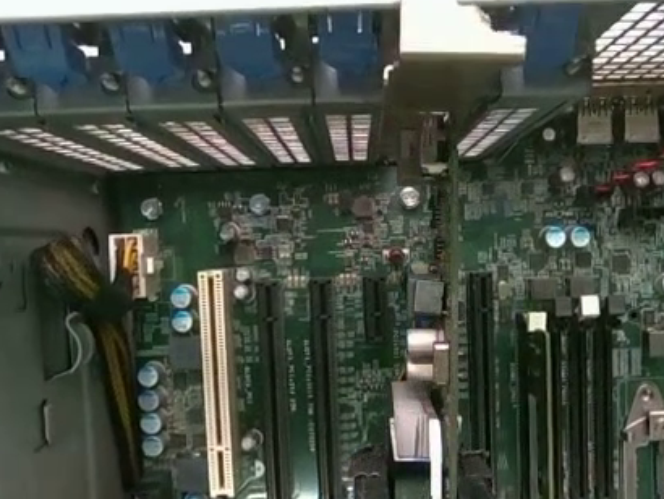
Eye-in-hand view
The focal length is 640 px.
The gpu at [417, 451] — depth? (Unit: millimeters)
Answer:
135mm
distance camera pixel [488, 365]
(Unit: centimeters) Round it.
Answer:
24cm
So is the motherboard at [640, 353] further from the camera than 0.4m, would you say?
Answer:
no
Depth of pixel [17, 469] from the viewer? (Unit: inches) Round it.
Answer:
7in
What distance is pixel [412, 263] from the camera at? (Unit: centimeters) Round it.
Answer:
25cm
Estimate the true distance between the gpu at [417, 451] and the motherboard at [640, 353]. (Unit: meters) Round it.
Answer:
0.15m
